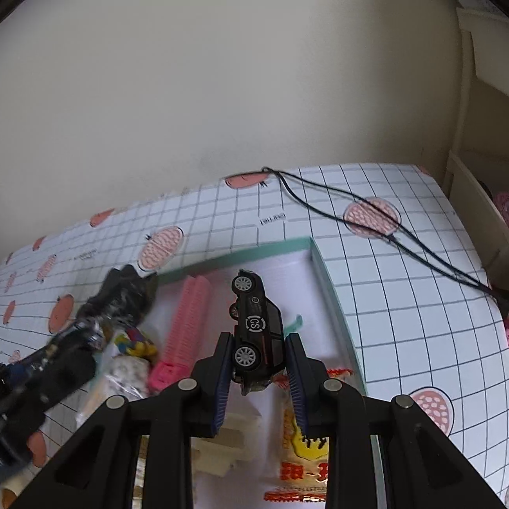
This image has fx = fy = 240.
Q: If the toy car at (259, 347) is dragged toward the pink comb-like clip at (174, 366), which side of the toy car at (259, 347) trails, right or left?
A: right
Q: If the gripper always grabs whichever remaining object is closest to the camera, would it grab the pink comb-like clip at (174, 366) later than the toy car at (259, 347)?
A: yes
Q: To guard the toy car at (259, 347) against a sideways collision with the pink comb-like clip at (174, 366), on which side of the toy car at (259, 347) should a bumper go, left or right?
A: left
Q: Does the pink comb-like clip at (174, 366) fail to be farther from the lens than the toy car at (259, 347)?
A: no
